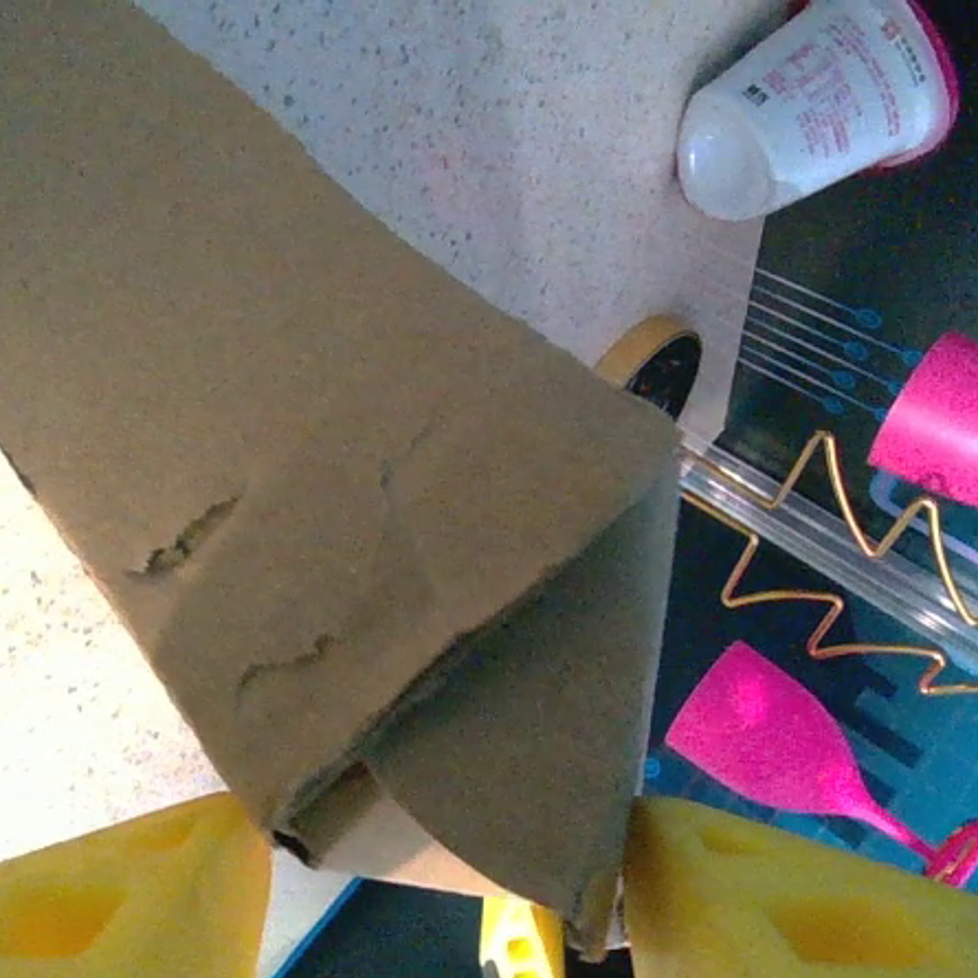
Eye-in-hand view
Aligning the claw with the cardboard at (370, 521) in the end effector's frame takes 0.7 centimeters left and 3.5 centimeters up.
Straight-line range from the fingertips to the cup: 40.7 centimeters.
Counting only the direction the gripper points, the cardboard at (370, 521) is ahead of the jaw tips by 0.8 centimeters.
